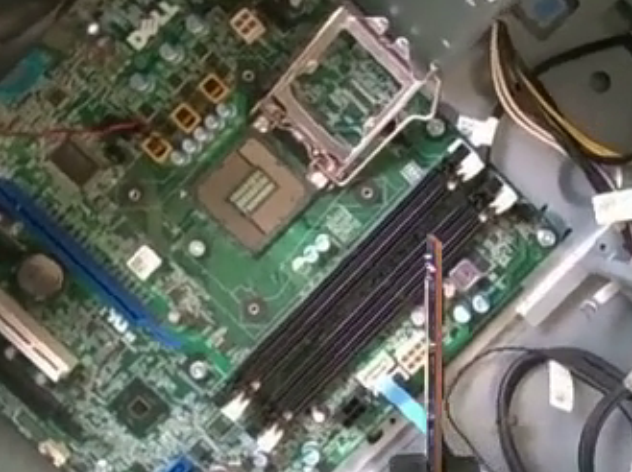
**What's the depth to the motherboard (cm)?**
34.7 centimetres

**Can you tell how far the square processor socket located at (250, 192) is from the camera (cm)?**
34.5 centimetres

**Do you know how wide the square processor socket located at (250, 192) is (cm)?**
4.0 centimetres

